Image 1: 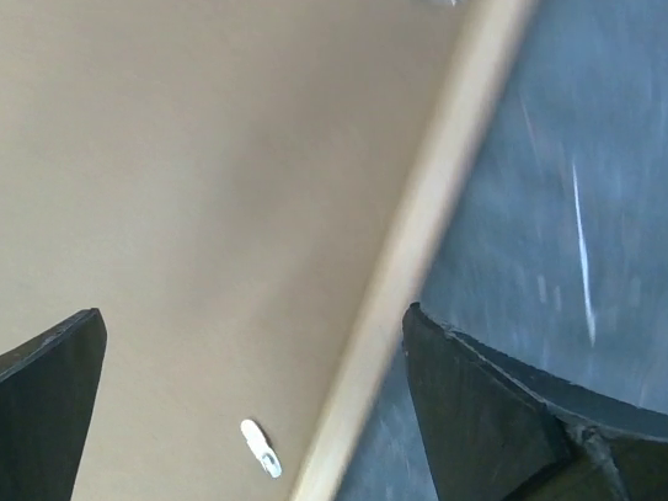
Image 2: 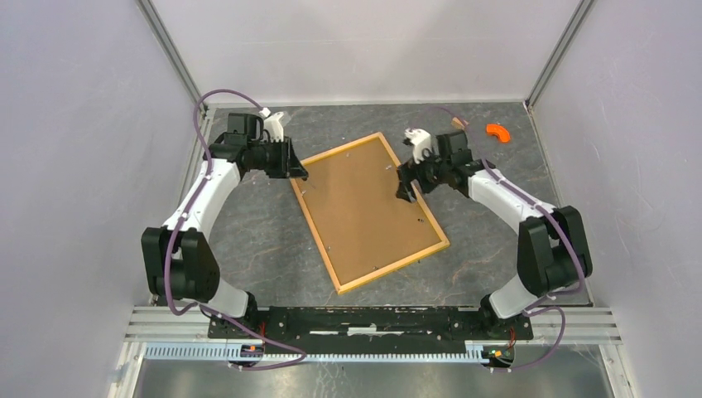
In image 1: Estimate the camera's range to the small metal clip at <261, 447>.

236mm

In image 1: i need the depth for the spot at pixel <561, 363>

235mm

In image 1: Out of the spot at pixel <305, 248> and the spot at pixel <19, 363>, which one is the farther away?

the spot at pixel <305, 248>

